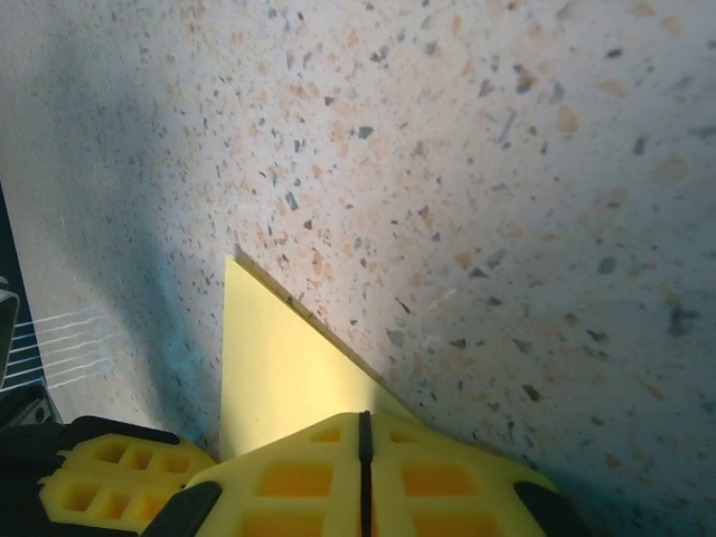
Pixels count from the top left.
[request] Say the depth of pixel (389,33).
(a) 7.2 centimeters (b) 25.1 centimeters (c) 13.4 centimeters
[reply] a
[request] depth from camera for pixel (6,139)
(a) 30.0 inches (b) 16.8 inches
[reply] b
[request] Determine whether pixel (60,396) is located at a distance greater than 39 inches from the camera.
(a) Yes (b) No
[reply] b
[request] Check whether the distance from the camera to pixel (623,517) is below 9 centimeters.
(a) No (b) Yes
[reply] b
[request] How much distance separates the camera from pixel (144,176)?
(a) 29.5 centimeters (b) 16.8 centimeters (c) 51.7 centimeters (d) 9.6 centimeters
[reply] b
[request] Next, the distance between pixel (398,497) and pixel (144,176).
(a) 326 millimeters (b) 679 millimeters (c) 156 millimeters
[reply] c
